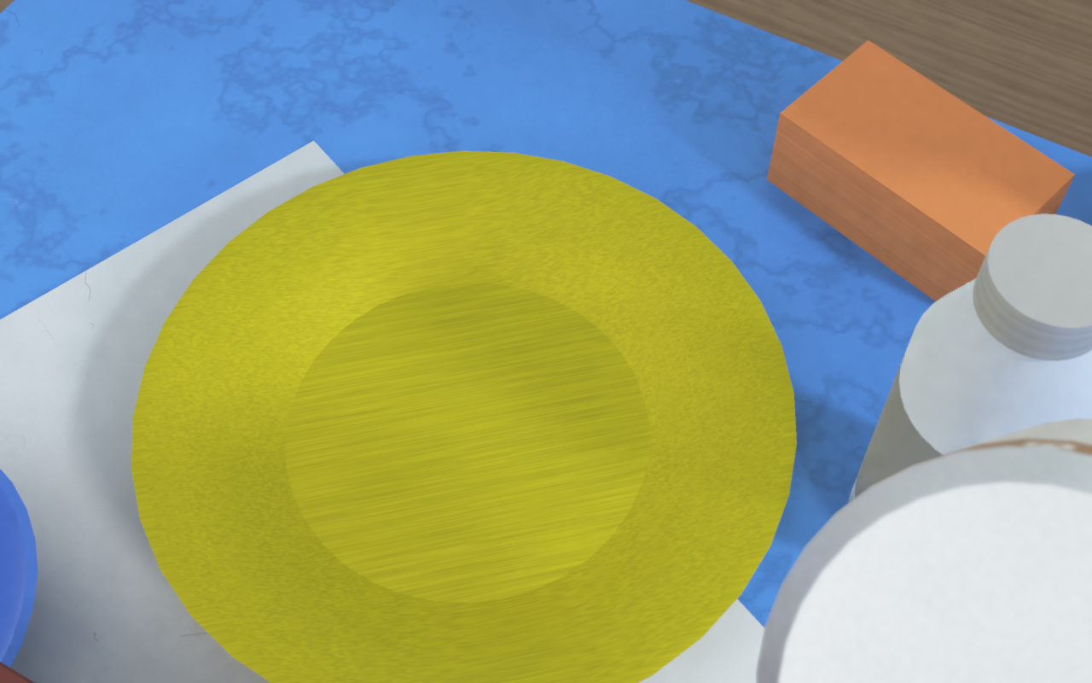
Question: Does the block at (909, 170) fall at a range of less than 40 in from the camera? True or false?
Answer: True

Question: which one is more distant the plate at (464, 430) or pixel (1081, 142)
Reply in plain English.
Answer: pixel (1081, 142)

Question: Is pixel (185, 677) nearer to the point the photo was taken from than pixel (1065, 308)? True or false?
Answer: False

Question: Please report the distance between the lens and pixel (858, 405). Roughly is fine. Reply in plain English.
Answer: It's roughly 17 in from the lens.

